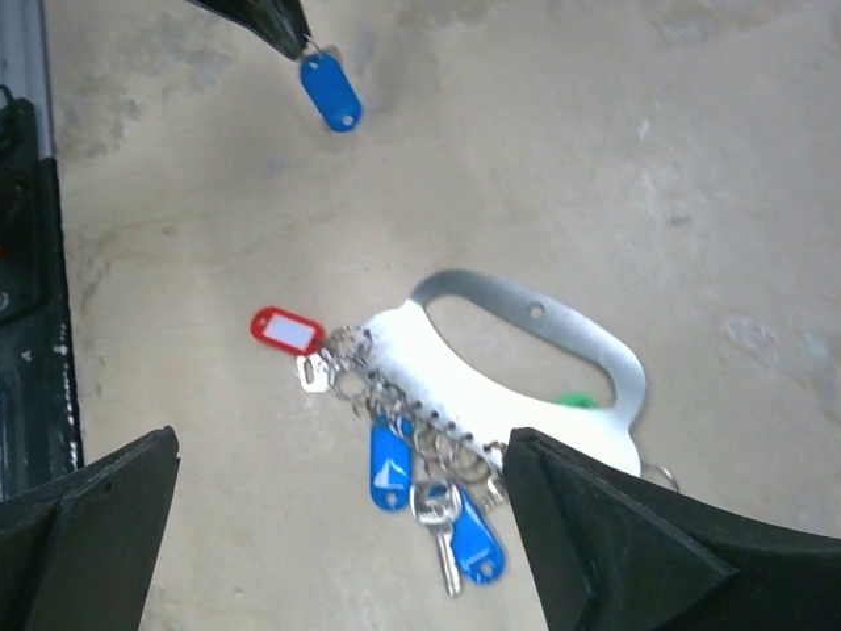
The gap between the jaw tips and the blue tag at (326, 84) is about 22.3 centimeters.
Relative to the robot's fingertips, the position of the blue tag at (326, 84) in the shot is higher.
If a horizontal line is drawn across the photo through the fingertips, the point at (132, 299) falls above it.
